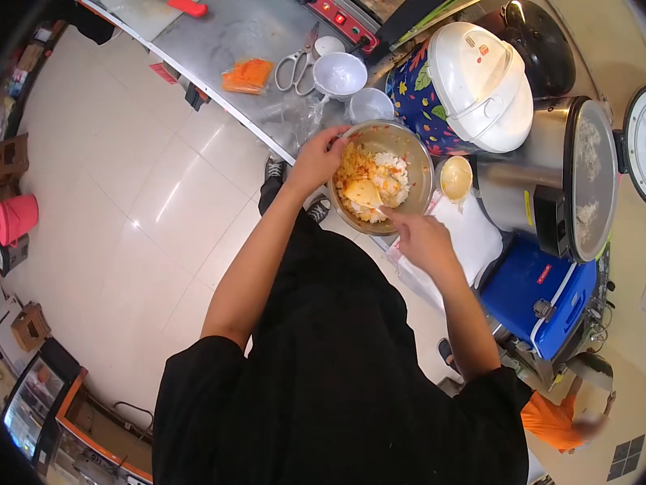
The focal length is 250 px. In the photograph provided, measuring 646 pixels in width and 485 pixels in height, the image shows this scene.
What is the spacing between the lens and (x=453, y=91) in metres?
0.28

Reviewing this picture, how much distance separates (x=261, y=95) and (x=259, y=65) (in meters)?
0.07

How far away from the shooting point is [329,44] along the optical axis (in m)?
0.41

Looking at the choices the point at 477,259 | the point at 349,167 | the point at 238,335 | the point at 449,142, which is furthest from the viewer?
the point at 477,259

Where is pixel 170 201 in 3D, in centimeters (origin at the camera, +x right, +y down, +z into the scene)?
(-241.3, -63.6, 335.2)

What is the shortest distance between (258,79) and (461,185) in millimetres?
508

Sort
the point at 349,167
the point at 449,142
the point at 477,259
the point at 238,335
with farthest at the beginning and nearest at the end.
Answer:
the point at 477,259 > the point at 349,167 > the point at 449,142 > the point at 238,335

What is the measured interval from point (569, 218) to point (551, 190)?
2.54 inches

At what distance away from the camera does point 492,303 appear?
63.9 centimetres

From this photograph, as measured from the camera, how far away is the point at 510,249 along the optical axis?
61.7 cm

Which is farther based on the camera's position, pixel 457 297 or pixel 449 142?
pixel 449 142

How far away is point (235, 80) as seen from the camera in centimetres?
38.0

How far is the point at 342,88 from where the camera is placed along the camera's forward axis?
1.336 ft

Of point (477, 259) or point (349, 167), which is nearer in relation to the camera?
point (349, 167)

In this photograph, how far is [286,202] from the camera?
34.1 centimetres

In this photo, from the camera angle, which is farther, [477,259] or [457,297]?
[477,259]

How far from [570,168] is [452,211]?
32.0cm

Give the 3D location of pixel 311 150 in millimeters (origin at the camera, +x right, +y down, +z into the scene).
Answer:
(-19, -139, 361)

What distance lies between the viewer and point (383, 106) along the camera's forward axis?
441mm

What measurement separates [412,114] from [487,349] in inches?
17.31

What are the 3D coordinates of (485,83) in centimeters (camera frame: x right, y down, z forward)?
(24.6, -25.0, 26.4)

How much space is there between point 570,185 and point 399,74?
1.234 feet

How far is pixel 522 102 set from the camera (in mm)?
280
